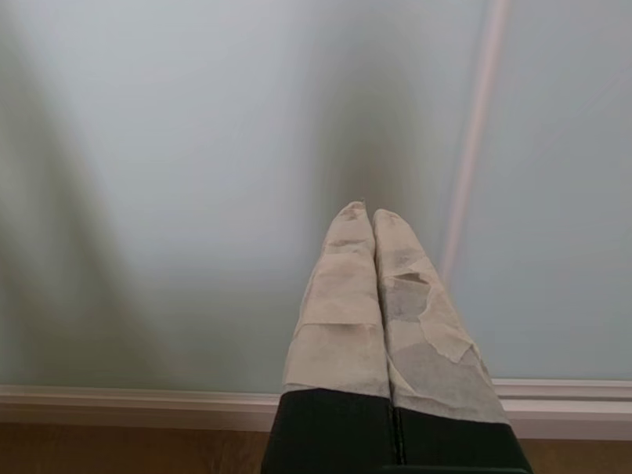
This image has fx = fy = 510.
Prompt: How far is the brown wood-grain floor seen at [54, 460] away from the spot at [485, 70], in millimeters? Just the number.
Response: 872

Prompt: Of the brown wood-grain floor seen at [54, 460] and the spot at [485, 70], which lies nearer to the camera?
Response: spot at [485, 70]

Prompt: If you stretched a string from the spot at [97, 13] straight to the spot at [576, 396], how long would it be, in millimeters? Just the number.
Response: 829

Prompt: The spot at [58, 446] vs the spot at [97, 13]: how much deeper into the scene is the first, in millimeters? Just the number.
Response: 380

Prompt: The spot at [103, 162] further away than the spot at [576, 396]? Reply YES or NO.
Response: NO

Prompt: How far is it from the spot at [465, 174] over to the spot at [103, 162], in millimeters? Just the number.
Response: 399

